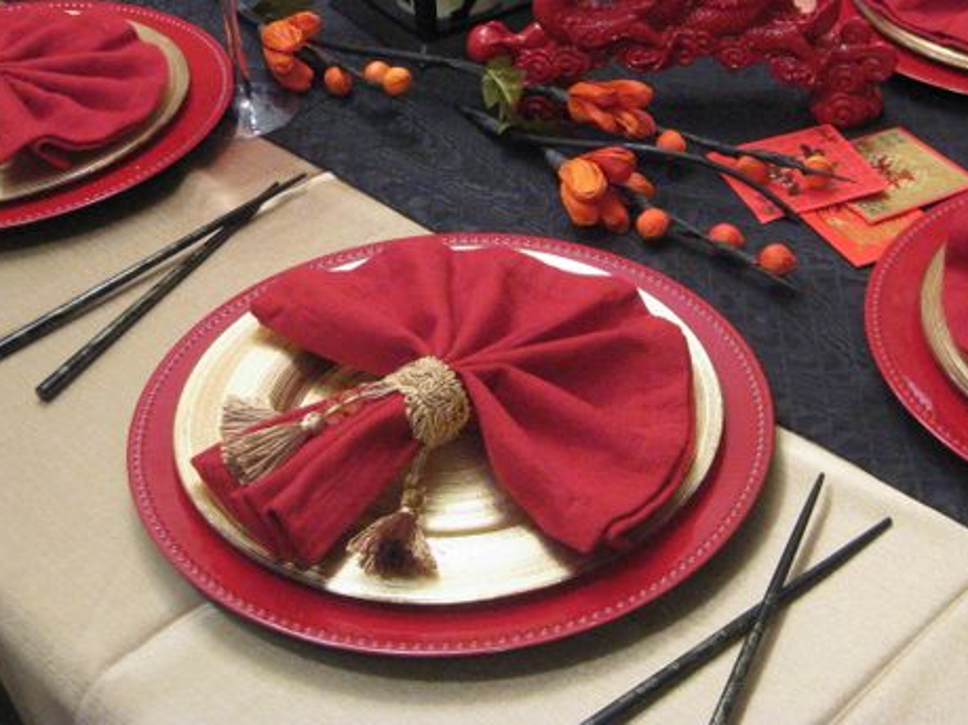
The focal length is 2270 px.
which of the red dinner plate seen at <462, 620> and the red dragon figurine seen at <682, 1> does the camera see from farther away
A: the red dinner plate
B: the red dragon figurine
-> B
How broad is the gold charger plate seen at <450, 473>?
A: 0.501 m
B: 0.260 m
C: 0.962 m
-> B
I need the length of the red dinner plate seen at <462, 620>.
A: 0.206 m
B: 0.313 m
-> B
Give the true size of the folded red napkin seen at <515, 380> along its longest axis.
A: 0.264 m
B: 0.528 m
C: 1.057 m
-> A
